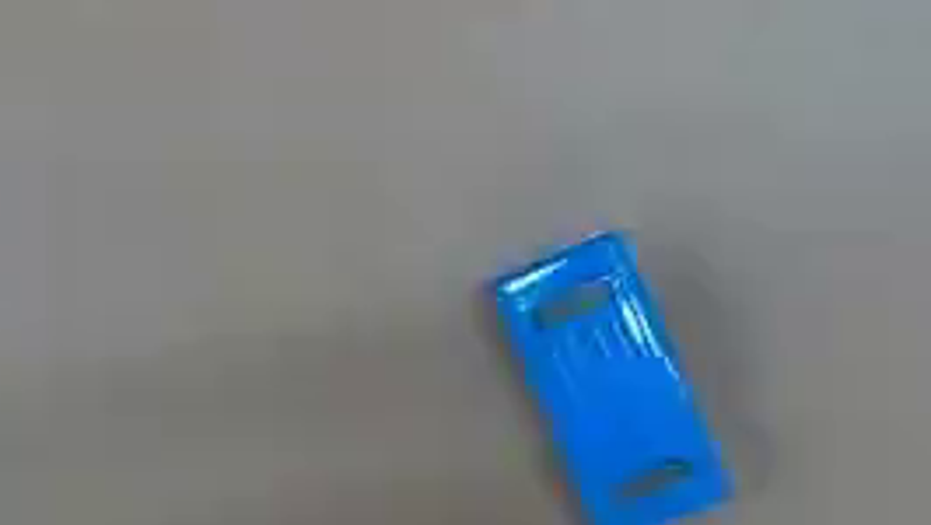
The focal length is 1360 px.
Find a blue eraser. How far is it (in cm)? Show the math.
Position in the image: (589, 334)
Endpoints: (553, 256), (668, 523)
Apparent span = √((668 - 553)² + (523 - 256)²) = 291 px
Actual span ≈ 10.7 cm
Depth = focal length × actual span / apparent span = 1360 × 10.7 / 291 = 50.0 cm
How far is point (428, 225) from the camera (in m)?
0.526
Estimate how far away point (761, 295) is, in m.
0.520
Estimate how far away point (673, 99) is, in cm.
51.8
